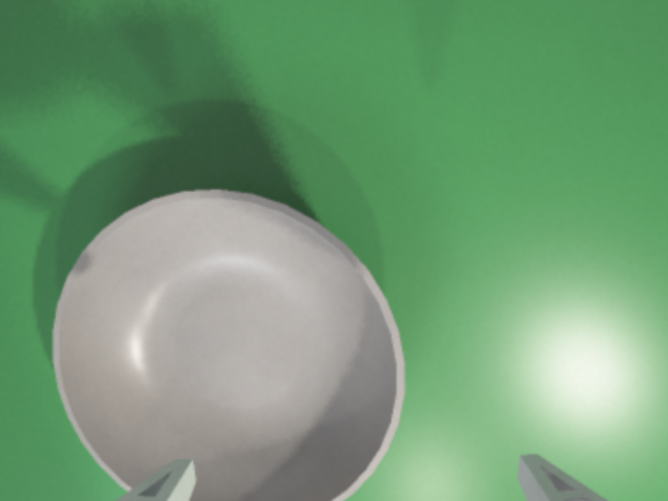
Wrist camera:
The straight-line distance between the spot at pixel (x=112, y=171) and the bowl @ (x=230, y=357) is 0.101 metres.
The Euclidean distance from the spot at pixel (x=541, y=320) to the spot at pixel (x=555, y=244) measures 0.036 metres.
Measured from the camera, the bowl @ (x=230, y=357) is 0.255 metres away.
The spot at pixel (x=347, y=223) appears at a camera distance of 0.247 metres.
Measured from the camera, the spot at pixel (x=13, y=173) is 0.252 metres away.
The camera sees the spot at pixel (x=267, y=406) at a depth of 0.258 metres.
